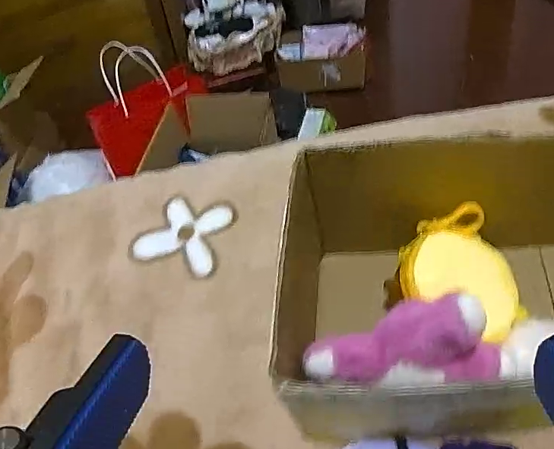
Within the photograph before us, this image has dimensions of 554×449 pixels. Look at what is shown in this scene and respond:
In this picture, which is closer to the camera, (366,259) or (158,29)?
(366,259)

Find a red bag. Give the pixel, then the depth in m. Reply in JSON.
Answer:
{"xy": [144, 120], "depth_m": 0.827}

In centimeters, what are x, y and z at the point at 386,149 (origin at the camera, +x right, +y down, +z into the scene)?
(6.3, -4.4, 26.3)

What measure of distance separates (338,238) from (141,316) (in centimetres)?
16.3

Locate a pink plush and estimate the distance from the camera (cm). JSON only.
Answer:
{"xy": [410, 340], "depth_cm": 21.3}

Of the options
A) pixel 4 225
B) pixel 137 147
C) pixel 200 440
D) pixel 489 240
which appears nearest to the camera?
pixel 200 440

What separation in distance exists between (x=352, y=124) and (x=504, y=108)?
30.15 inches

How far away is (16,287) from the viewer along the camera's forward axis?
387mm

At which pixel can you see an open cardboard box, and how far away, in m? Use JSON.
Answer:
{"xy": [509, 166], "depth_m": 0.261}

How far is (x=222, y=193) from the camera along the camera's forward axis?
0.423 metres

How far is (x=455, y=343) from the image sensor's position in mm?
201

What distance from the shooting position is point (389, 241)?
32.8 cm

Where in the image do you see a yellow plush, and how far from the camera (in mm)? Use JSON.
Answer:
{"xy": [463, 272], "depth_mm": 269}

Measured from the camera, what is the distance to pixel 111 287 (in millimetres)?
374

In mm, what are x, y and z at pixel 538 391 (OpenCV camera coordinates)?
(63, 43, 98)

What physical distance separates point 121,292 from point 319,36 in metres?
1.072

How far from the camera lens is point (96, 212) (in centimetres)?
43.6

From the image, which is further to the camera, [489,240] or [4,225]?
[4,225]

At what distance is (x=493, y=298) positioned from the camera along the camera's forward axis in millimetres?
255

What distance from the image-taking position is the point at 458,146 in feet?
0.836

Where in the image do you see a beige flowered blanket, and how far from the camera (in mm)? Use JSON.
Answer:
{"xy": [30, 318], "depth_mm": 362}
